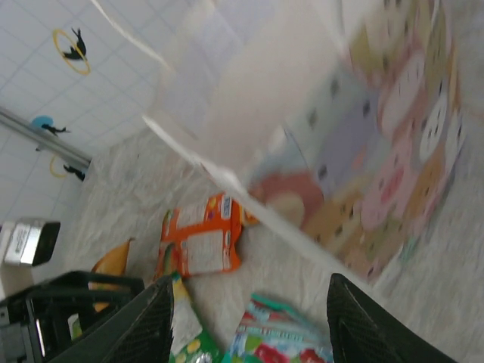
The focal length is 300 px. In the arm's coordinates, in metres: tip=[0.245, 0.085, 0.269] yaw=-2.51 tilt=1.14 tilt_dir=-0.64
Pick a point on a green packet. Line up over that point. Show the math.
Green packet: at (193, 345)
Going straight down, the gripper lands at: (404, 348)
Offset right in the image ≈ -0.240 m
Offset up in the image ≈ 0.012 m
Image right, in the arm's axes = (cos(yaw), sin(yaw)) = (cos(-2.51), sin(-2.51)) = (-0.807, -0.590)
Image up, in the arm's axes = (-sin(yaw), cos(yaw)) = (0.590, -0.807)
Move = offset right * image right + offset up * image up = -0.240 * (-0.807, -0.590) + 0.012 * (0.590, -0.807) = (0.201, 0.132) m
Goal = tip + move = (0.245, 0.085) + (0.201, 0.132) = (0.446, 0.217) m
Distance to move = sqrt(0.201^2 + 0.132^2) = 0.240 m
Lined up to begin with (within 0.02 m)? 0.240 >= 0.02, so no
